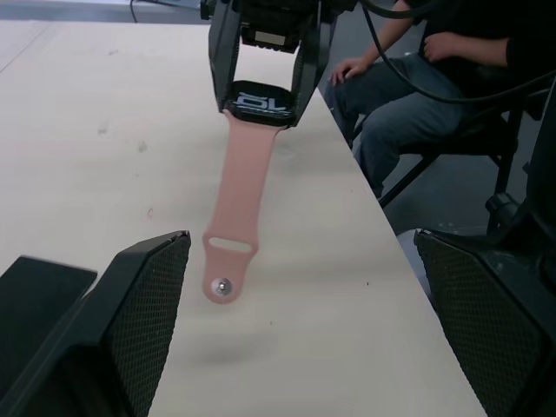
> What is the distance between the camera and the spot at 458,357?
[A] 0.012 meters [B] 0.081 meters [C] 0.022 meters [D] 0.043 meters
[B]
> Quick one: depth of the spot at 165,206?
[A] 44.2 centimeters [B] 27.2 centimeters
[B]
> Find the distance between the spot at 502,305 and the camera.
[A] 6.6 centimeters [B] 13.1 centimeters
[A]
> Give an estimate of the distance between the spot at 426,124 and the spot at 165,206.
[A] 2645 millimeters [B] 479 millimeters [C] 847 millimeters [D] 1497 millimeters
[C]
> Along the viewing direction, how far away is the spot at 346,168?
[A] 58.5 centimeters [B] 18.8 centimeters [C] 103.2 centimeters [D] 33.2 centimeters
[D]
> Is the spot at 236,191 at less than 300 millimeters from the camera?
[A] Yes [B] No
[A]
